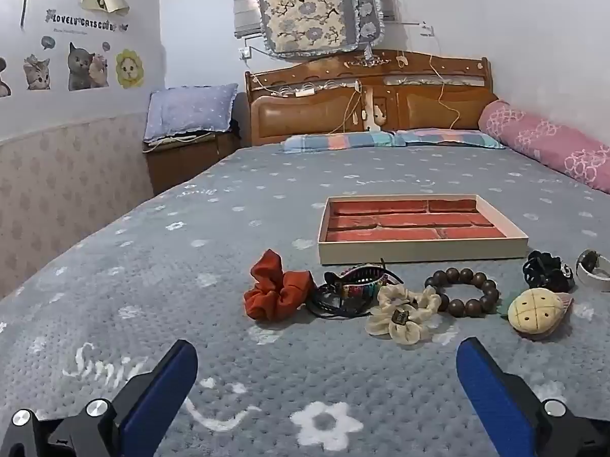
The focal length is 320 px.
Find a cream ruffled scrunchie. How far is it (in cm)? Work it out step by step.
Location: (397, 319)
Edge pixels: (378, 303), (429, 319)
Size in pixels = √((429 - 378)² + (319 - 303)²) = 53 px
Real size ≈ 5.5 cm
Depth = focal length · real size / size in pixels = 320 · 5.5 / 53 = 33.2 cm
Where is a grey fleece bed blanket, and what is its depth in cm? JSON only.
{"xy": [320, 450], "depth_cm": 19.2}
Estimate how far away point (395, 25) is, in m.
1.784
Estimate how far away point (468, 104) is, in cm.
183.0
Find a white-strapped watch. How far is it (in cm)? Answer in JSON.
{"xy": [589, 262], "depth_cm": 35.1}
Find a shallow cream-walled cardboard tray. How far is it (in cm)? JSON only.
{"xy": [513, 246], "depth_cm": 42.2}
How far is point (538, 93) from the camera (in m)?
1.320
